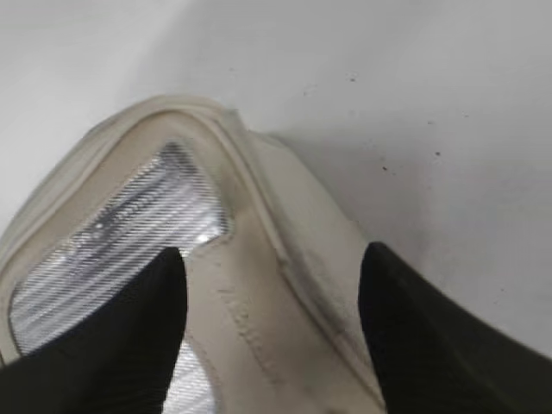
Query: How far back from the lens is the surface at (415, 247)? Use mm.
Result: 251 mm
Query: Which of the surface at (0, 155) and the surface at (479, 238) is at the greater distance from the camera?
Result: the surface at (0, 155)
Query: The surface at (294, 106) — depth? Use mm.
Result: 268 mm
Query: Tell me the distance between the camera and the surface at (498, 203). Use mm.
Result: 237 mm
